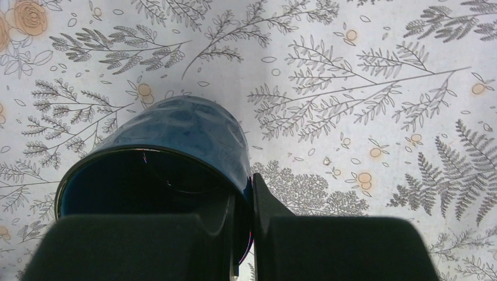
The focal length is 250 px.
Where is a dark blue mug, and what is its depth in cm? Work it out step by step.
Position in the image: (176, 149)
Edges: (93, 149), (251, 187)
Size in pixels = √((251 − 93)² + (187 − 149)²) = 163 px
True size ≈ 6.8 cm
Distance = focal length × true size ÷ size in pixels = 250 × 6.8 ÷ 163 = 10.4 cm
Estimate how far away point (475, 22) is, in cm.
18.1
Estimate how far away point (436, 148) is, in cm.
20.7
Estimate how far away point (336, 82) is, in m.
0.20
